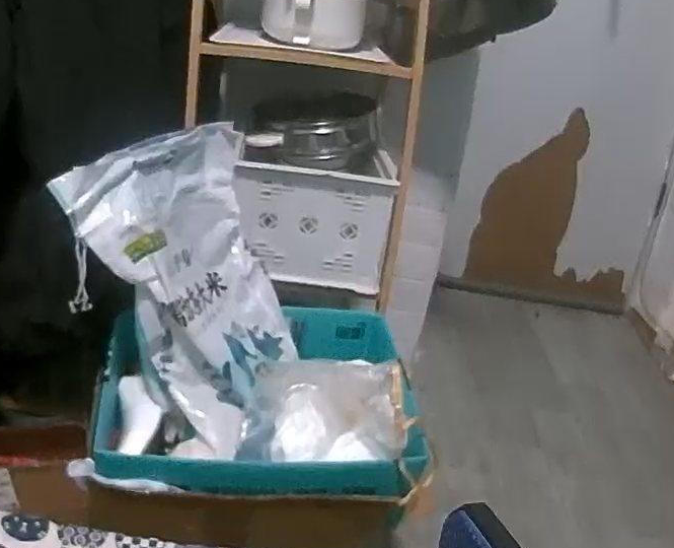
farthest of point [560, 65] and point [167, 158]	point [560, 65]
greater camera distance (point [626, 119], point [133, 179])	point [626, 119]
point [157, 39] camera depth	76.5 cm
closest to lens, point [669, 521] or point [75, 411]	point [75, 411]
estimated 3D distance, point [626, 119] to point [560, 65]	25.9 cm
